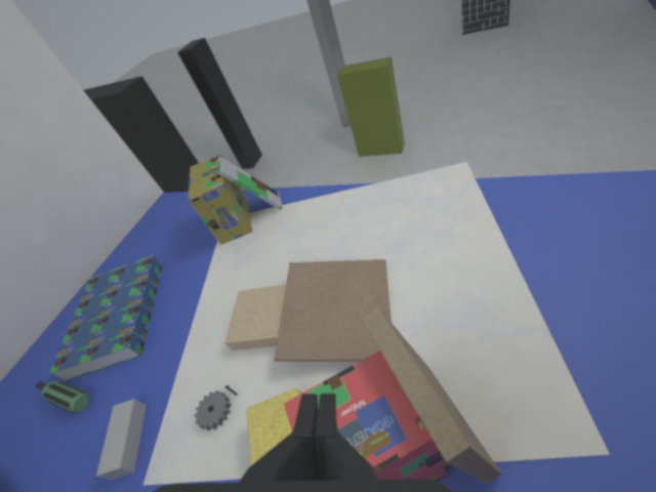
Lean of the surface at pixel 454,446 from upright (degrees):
78
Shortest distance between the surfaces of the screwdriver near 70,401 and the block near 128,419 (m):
0.067
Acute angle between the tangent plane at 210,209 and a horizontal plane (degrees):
90
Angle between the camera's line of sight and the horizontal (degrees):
44
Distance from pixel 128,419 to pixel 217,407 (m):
0.114
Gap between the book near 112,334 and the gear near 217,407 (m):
0.151
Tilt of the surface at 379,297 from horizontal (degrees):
10
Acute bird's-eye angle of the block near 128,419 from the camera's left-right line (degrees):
78
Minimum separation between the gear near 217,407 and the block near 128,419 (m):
0.079
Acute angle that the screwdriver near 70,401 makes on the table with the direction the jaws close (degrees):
21
